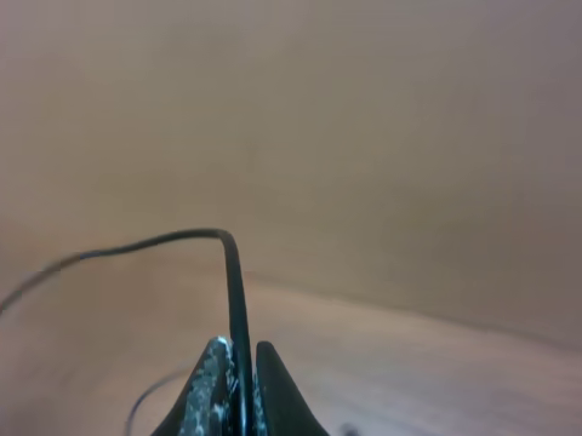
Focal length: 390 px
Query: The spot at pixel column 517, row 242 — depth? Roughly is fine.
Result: It's 48 centimetres away.
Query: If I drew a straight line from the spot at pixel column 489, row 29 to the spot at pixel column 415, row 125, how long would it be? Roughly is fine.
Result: Best guess: 11 centimetres.
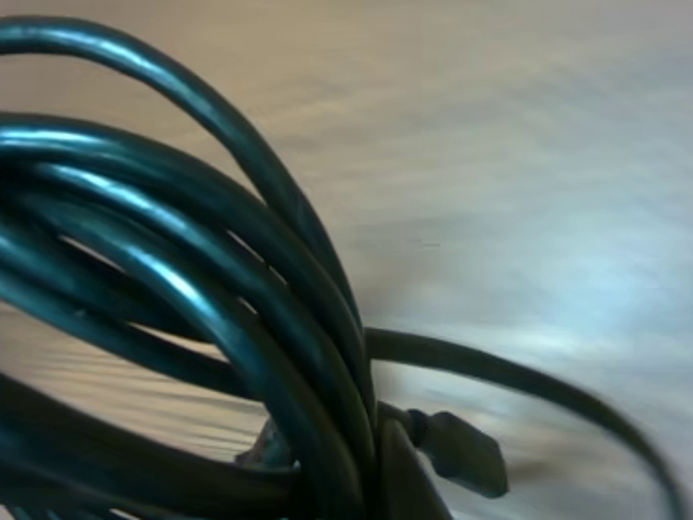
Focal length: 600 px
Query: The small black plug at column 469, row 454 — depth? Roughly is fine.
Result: It's 22 centimetres away.
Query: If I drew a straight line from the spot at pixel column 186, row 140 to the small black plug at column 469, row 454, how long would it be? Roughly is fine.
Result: Best guess: 20 centimetres.
